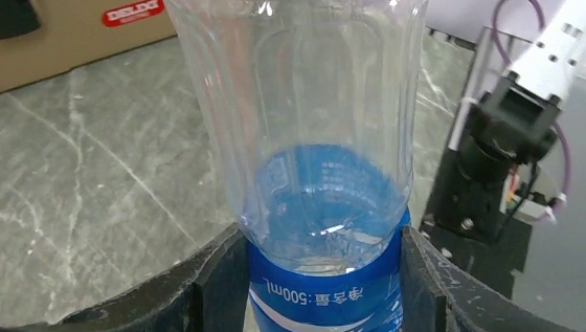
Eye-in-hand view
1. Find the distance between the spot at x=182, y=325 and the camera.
I'd estimate 0.08 meters.
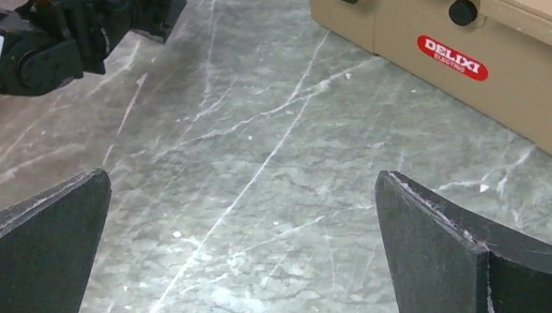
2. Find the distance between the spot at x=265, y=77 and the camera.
I'd estimate 0.57 meters.
